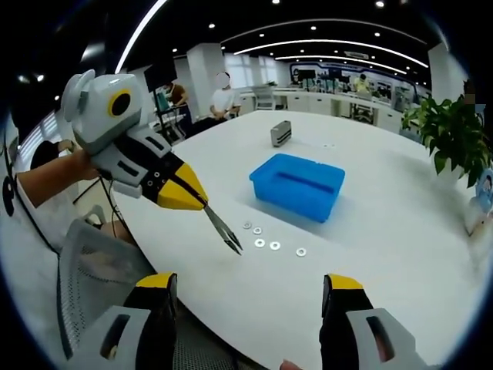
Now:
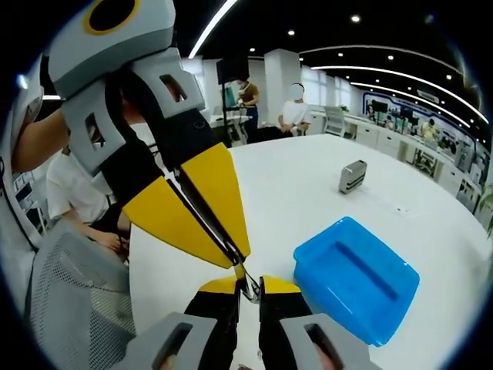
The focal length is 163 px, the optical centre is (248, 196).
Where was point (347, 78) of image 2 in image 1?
[271, 55]
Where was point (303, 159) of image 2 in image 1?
[240, 134]
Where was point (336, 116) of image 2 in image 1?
[264, 93]
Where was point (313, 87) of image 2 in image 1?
[238, 71]
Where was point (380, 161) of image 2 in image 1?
[306, 118]
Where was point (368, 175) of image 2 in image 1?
[296, 131]
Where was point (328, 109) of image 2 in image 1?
[256, 88]
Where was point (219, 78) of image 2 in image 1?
[148, 86]
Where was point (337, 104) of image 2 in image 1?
[264, 81]
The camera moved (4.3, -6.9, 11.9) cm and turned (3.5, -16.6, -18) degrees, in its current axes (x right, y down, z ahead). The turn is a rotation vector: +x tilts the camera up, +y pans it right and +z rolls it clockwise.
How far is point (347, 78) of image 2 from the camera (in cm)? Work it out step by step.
In image 1: (271, 55)
Lens distortion: too large to triangulate
Estimated depth ≈ 380.6 cm
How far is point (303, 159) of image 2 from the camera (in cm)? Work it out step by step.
In image 1: (240, 134)
Lens distortion: small
Corrected for the turn = (240, 134) rotated by (-3.5, 16.6, 18) degrees = (306, 151)
Disparity in y = 151 − 159 = -8 px, too small to triangulate
Estimated depth ≈ 56.4 cm
